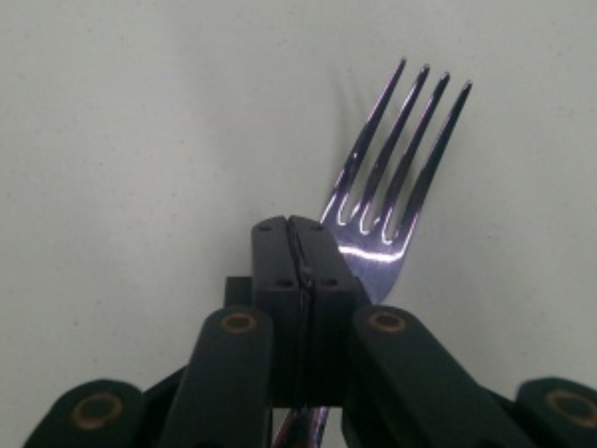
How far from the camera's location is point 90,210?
0.373 ft

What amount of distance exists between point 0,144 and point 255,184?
7.3 centimetres

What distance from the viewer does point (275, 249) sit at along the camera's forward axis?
0.09 metres

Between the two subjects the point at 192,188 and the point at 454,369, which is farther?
the point at 192,188

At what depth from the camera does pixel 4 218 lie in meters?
0.11

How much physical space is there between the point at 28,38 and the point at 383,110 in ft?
0.34

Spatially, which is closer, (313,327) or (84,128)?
(313,327)

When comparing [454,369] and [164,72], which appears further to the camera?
[164,72]

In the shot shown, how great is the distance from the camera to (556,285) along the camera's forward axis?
12.7 cm

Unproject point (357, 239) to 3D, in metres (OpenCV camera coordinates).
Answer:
(0.016, 0.004, 0.122)

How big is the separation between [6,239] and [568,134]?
0.16m

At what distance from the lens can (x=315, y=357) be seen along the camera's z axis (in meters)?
0.08

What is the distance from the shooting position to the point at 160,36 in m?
0.12

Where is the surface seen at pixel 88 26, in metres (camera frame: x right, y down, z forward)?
(-0.061, -0.058, 0.120)

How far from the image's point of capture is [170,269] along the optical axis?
0.11 m

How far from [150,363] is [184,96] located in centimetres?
7.4

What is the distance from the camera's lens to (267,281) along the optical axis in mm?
76

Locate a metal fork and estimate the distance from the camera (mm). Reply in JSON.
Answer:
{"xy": [369, 253], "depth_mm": 122}
